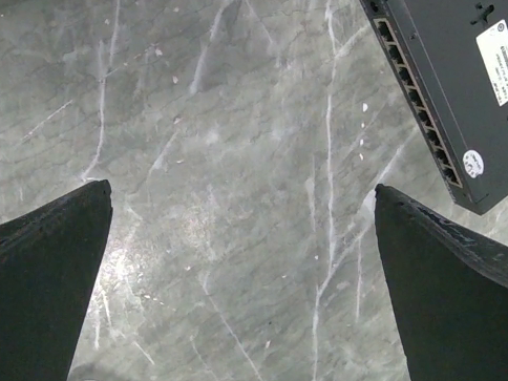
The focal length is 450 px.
Forward distance along the tool axis, fingertips to the black box at pixel column 460, row 7? Roughly is fine. Tell me briefly.
5 inches or so.
Compute the lateral displacement of the black box at pixel column 460, row 7 from the center of the fingertips. Roughly is fine. Answer in a sentence.
It comes to 4 inches right.
